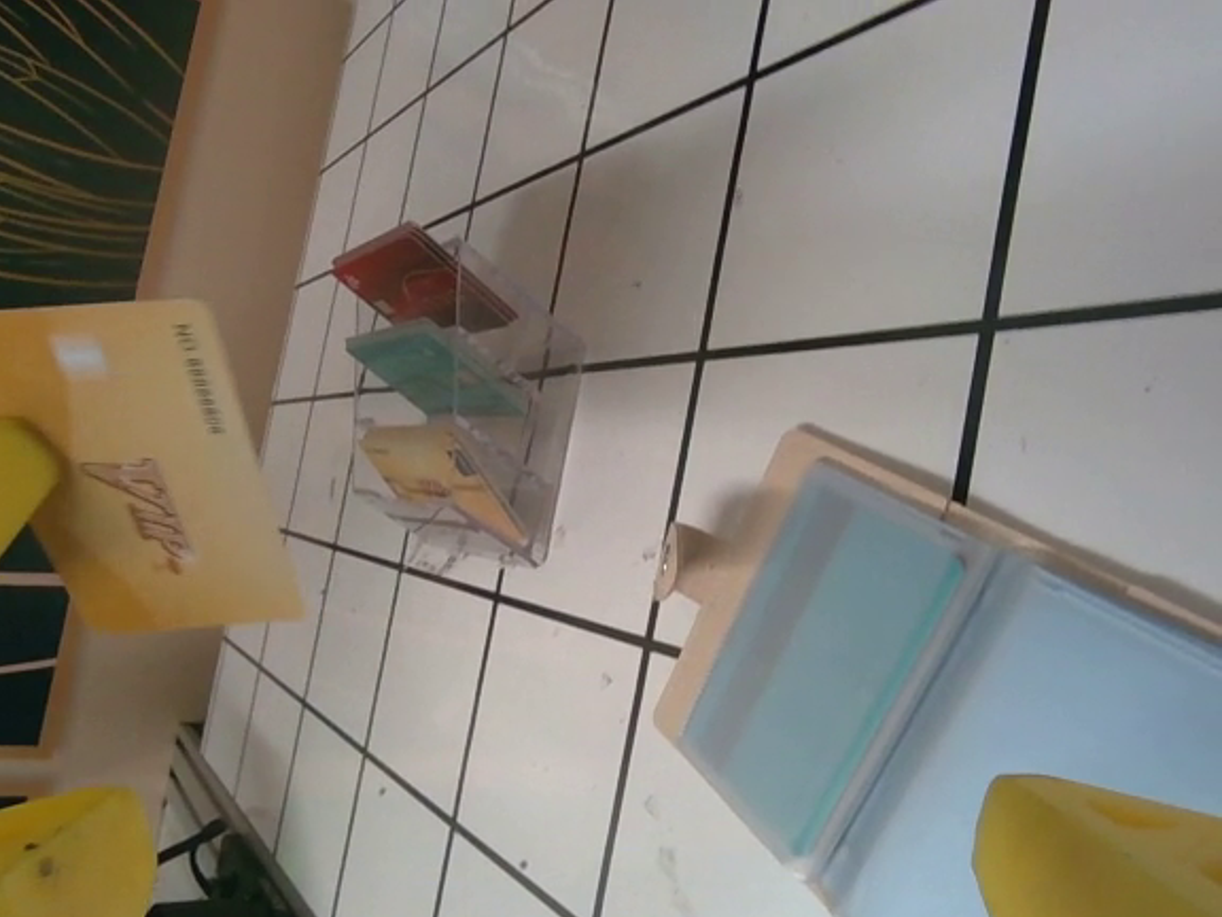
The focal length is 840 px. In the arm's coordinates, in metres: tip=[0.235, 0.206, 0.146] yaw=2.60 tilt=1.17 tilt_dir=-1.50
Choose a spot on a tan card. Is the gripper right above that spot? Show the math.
Tan card: pixel (158, 533)
Where the gripper would land: (1101, 830)
Offset right in the picture ≈ -0.115 m
Offset up in the picture ≈ 0.066 m
Picture right, in the arm's axes = (cos(yaw), sin(yaw)) = (cos(2.60), sin(2.60)) = (-0.857, 0.516)
Picture up, in the arm's axes = (-sin(yaw), cos(yaw)) = (-0.516, -0.857)
Move = offset right · picture right + offset up · picture up = -0.115 · (-0.857, 0.516) + 0.066 · (-0.516, -0.857) = (0.064, -0.116) m
New position = tip + move = (0.235, 0.206) + (0.064, -0.116) = (0.299, 0.090) m
Distance to move = √(0.064² + (-0.116)²) = 0.132 m
Lined up (within 0.02 m)? 0.132 ≥ 0.02, so no
